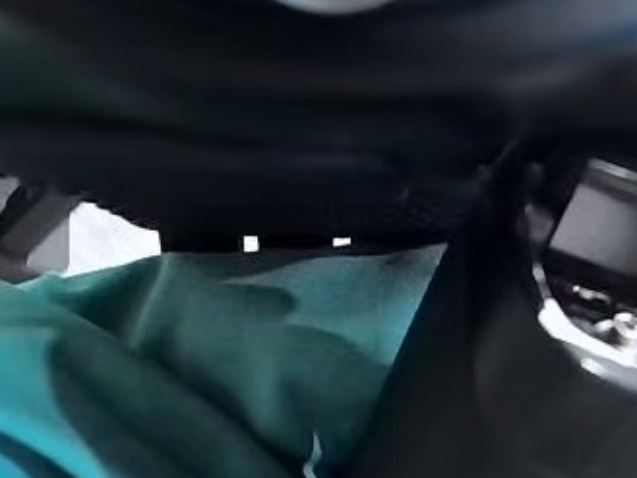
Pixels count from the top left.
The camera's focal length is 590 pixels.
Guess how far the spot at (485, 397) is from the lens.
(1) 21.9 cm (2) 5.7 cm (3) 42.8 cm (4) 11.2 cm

(2)

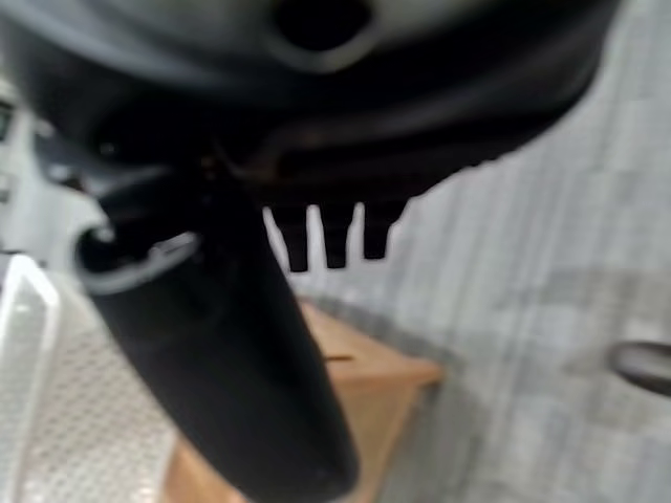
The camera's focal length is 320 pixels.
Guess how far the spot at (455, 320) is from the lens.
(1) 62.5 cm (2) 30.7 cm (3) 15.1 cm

(1)

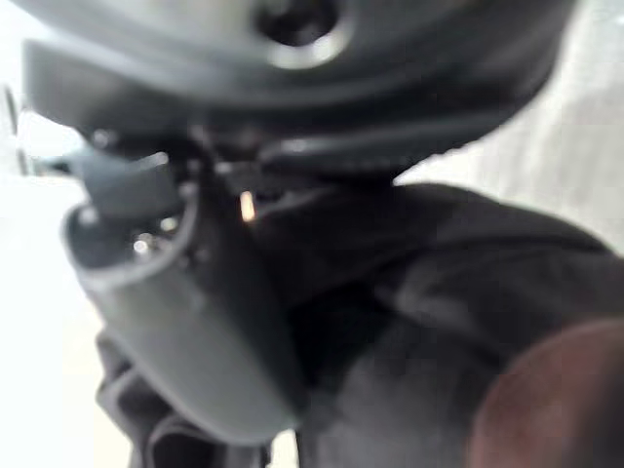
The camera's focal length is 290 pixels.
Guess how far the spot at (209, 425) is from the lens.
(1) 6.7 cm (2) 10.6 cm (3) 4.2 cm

(1)

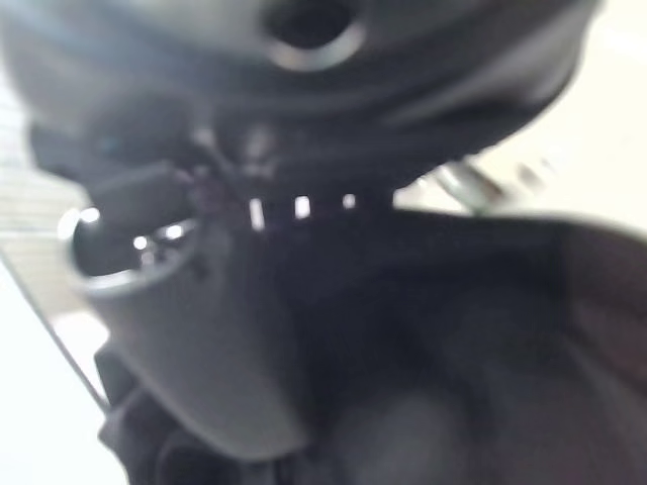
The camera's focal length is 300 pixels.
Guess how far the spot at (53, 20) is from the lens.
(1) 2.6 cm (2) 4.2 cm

(2)

